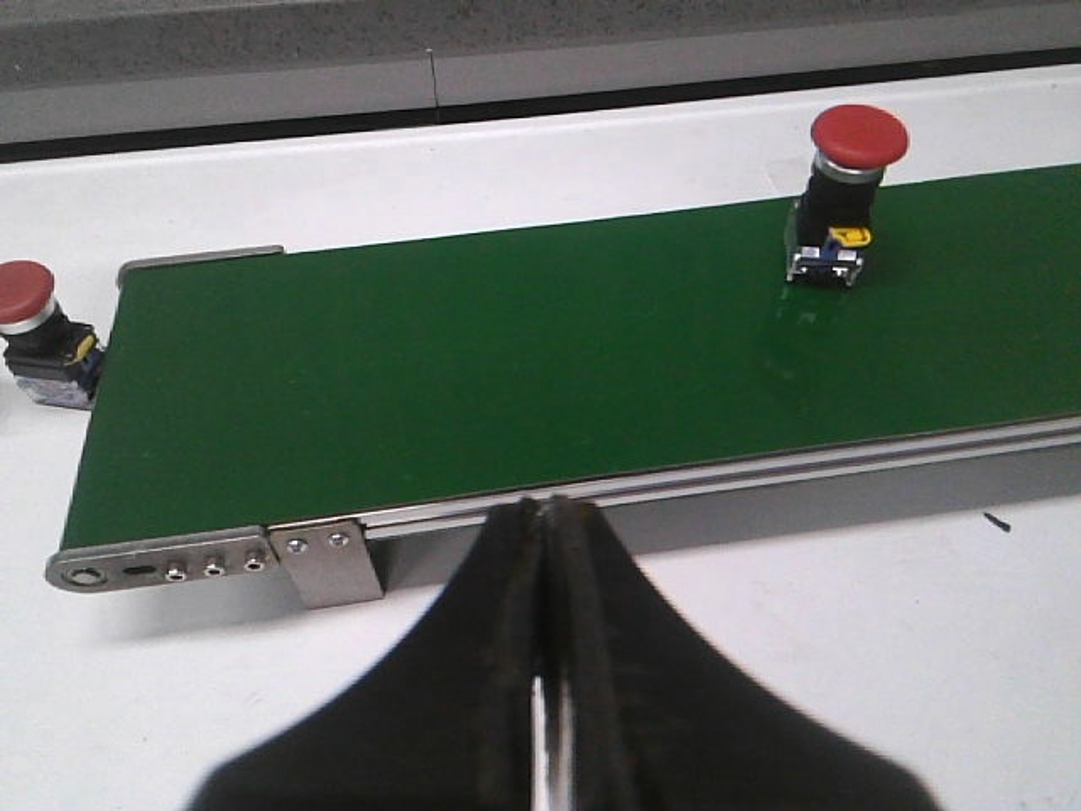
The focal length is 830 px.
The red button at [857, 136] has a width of 3.6 centimetres.
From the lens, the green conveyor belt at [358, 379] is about 35.6 centimetres away.
